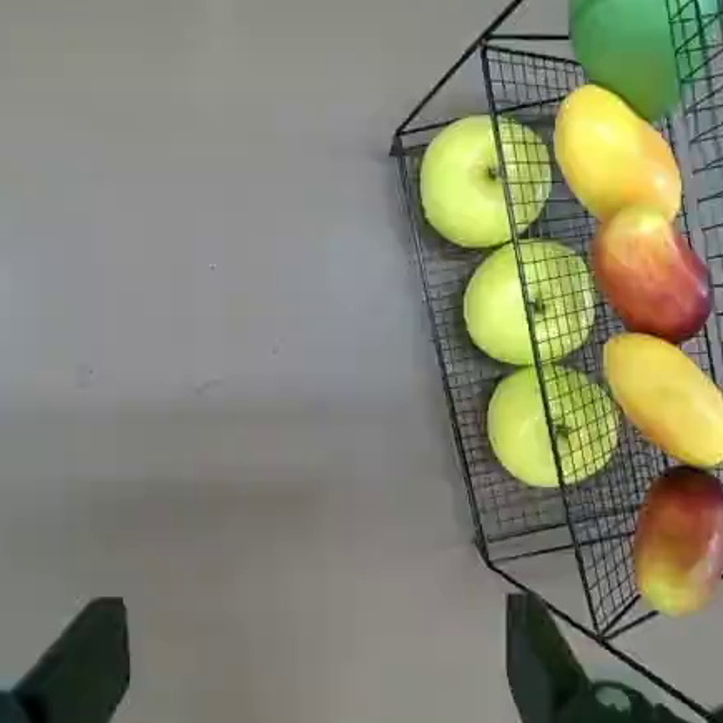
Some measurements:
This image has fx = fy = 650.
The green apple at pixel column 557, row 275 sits 53.5 cm from the camera.
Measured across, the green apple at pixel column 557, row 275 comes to 10.8 cm.
